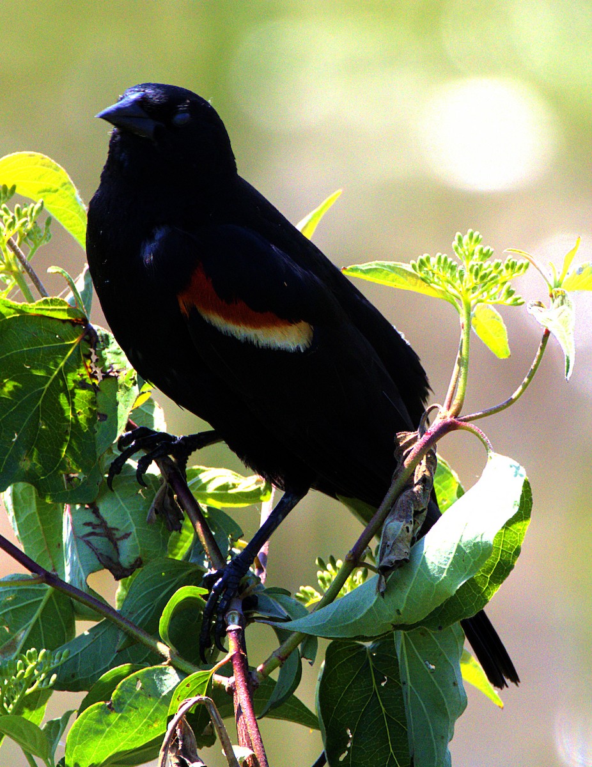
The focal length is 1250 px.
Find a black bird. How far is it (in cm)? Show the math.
Location: (248, 322)
Endpoints: (105, 110), (500, 686)
Span in pixels = √((500 − 105)² + (686 − 110)²) = 698 px
Actual span ≈ 22.9 cm
Distance from the camera = focal length × actual span ÷ span in pixels = 1250 × 22.9 ÷ 698 = 41.0 cm
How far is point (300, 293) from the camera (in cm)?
41.0
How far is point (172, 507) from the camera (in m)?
0.354
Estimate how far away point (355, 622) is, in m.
0.293
